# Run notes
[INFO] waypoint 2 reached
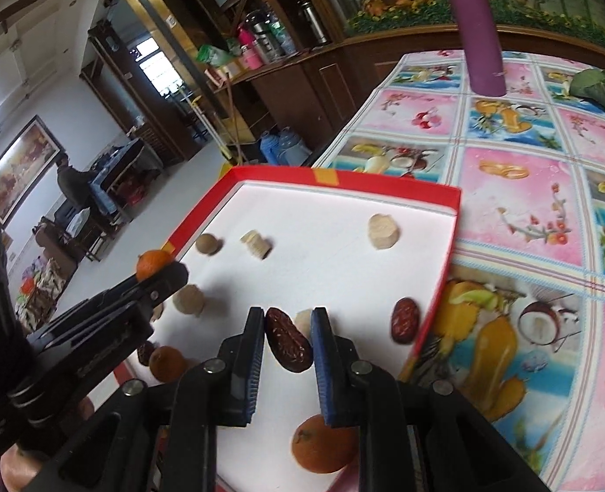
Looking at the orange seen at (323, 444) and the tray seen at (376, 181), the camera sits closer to the orange.
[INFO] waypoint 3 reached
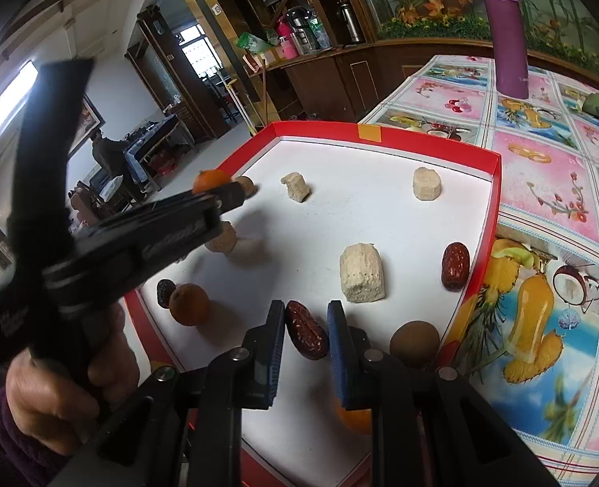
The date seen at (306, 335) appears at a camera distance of 11cm.
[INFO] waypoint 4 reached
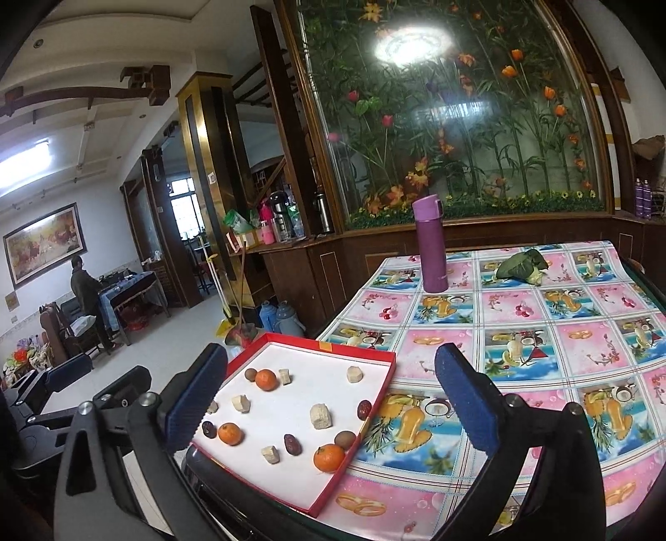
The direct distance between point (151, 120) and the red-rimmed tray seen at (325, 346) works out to 381cm.
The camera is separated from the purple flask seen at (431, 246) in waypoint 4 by 54cm.
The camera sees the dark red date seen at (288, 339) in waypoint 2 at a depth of 12cm.
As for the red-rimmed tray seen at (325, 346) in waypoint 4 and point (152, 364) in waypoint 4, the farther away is point (152, 364) in waypoint 4.
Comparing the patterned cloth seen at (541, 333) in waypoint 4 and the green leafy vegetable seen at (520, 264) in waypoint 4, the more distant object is the green leafy vegetable.
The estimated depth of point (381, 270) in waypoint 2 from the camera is 19cm.
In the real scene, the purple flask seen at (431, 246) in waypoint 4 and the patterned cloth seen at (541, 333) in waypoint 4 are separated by 31cm, point to point.
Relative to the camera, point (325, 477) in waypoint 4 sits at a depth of 22cm.
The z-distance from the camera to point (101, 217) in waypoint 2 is 277cm.
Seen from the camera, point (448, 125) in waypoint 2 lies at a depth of 27cm.
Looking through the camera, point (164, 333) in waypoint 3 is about 18cm away.
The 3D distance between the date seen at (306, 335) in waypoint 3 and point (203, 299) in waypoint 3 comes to 9cm.
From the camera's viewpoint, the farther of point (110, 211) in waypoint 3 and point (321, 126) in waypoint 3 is point (110, 211) in waypoint 3.
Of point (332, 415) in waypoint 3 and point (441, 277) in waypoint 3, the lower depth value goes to point (332, 415) in waypoint 3.
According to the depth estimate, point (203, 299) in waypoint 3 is 16cm from the camera.
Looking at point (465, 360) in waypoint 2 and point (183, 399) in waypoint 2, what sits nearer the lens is point (183, 399) in waypoint 2.
